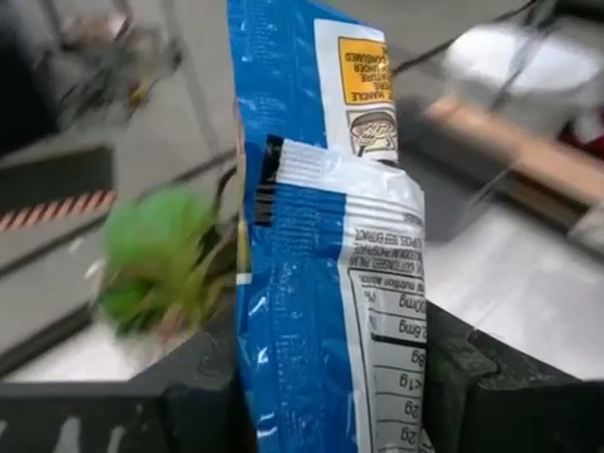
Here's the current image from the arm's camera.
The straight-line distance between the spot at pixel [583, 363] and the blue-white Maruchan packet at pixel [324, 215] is 451 millimetres.
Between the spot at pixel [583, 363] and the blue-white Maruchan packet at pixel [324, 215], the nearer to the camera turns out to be the blue-white Maruchan packet at pixel [324, 215].
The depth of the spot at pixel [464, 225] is 515 millimetres.
